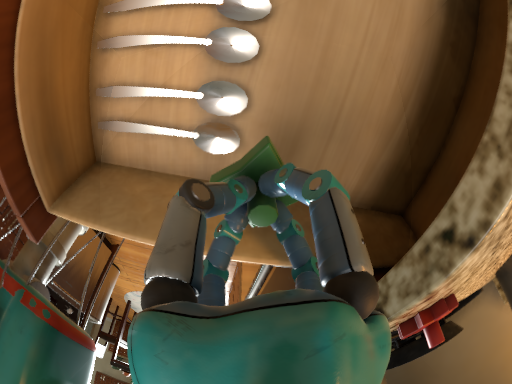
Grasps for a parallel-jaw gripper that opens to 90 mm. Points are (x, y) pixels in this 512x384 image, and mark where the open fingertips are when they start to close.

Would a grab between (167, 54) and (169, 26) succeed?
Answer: Yes

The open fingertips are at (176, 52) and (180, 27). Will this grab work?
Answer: Yes

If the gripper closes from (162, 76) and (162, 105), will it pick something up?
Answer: Yes

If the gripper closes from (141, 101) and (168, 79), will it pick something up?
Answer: No

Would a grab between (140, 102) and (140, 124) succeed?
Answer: No

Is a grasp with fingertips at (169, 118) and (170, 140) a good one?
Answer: Yes

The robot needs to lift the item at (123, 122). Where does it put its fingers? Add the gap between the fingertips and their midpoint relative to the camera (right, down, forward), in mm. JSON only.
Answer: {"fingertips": [[160, 114], [161, 141]], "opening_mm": 33, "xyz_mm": [-111, -74, 206]}

